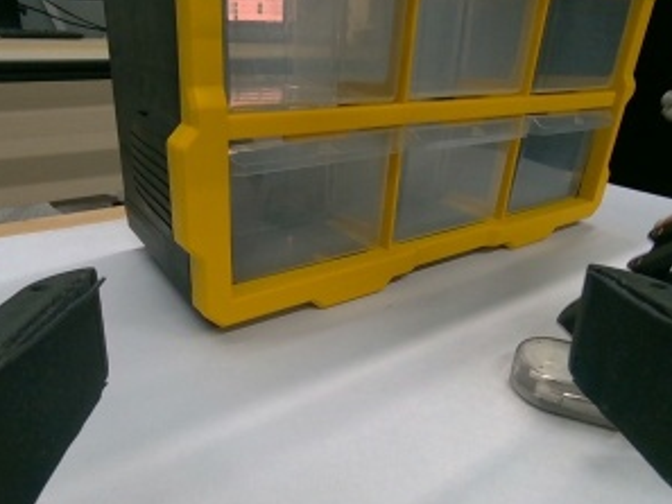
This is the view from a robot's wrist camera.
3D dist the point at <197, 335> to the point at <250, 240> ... 2.4 in.
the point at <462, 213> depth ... 15.0 in.
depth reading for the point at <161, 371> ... 9.4 in.
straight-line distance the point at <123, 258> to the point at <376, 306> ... 7.5 in.
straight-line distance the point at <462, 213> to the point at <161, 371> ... 9.7 in.
